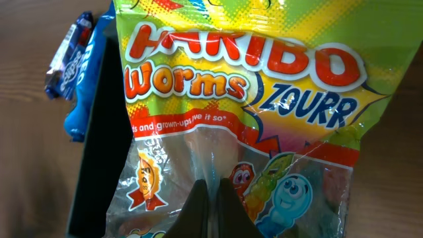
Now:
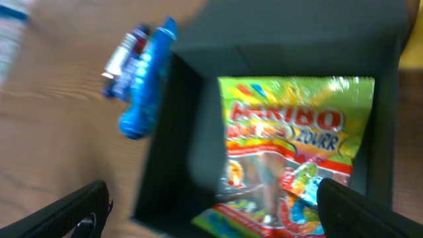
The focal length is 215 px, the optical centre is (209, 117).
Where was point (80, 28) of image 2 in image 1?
[21, 21]
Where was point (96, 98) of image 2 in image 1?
[41, 99]
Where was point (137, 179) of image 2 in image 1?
hidden
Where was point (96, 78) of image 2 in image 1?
[42, 76]
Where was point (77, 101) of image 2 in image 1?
[21, 104]
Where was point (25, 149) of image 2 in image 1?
out of view
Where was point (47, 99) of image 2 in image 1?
out of view
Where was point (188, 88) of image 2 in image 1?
hidden
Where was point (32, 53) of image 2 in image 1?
out of view
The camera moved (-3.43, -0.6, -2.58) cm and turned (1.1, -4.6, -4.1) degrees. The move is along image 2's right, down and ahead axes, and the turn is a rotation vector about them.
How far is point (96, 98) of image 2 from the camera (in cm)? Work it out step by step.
Match in image 1: (41, 99)
Lens distortion: small
Corrected for the turn = (41, 99) rotated by (-1.1, 4.6, 4.1) degrees = (69, 93)
Shift in x = 69 - 96 = -27 px
Pixels from centre = 69 - 209 = -140 px
Depth = (focal length · move right - pixels from centre · move ahead) / shift = (215 · (-3.43) - (-140) · (-2.58)) / (-27) = (-737.45 - 361.2) / (-27) = -1098.65 / (-27) = 40.7 cm
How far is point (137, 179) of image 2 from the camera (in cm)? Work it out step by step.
Match in image 1: hidden, so can't triangulate
Depth by eye ≈ 31.1 cm
